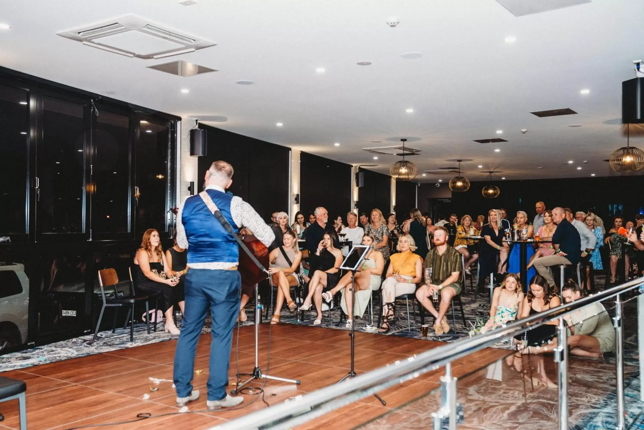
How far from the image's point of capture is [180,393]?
12.6 feet

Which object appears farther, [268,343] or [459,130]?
[459,130]

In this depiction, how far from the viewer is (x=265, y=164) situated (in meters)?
11.0

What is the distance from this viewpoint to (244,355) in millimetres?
5359

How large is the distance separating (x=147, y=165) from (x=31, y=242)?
7.31ft

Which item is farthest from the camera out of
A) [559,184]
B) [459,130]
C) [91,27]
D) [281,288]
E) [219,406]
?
[559,184]

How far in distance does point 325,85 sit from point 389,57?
130cm

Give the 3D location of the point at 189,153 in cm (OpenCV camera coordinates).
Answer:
(-202, -93, 871)

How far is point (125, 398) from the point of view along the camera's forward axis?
4.04 m

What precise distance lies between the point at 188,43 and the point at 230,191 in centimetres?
489

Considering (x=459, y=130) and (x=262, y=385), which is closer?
(x=262, y=385)

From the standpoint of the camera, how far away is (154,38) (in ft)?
16.1

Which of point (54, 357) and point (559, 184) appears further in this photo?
point (559, 184)

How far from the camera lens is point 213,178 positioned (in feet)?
12.6

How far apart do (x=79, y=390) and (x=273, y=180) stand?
734 centimetres

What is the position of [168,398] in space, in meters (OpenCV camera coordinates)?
(-1.08, 1.29, 4.05)

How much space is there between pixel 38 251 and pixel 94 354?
141cm

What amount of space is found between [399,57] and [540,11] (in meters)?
1.56

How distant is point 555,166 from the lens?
15242 mm

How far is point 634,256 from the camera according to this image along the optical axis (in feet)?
37.5

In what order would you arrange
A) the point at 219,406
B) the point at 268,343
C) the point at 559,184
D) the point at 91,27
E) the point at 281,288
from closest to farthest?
the point at 219,406, the point at 91,27, the point at 268,343, the point at 281,288, the point at 559,184

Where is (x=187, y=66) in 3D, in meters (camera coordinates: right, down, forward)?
(-1.38, -1.52, 5.88)

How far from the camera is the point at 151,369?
4867 mm
